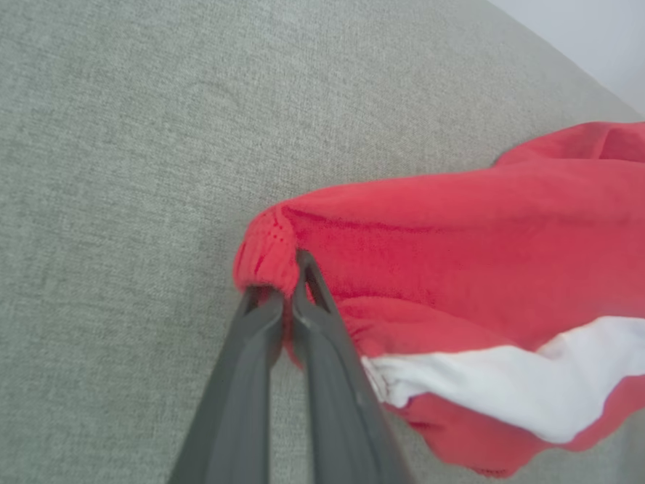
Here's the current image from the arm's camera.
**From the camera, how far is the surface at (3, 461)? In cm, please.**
about 9.1 centimeters

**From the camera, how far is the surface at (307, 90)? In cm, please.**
about 16.4 centimeters

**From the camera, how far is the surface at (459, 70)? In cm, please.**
about 24.1 centimeters

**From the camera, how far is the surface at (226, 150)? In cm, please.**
about 13.6 centimeters

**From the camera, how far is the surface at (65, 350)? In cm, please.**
about 10.1 centimeters

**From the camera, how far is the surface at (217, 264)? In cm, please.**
about 12.7 centimeters

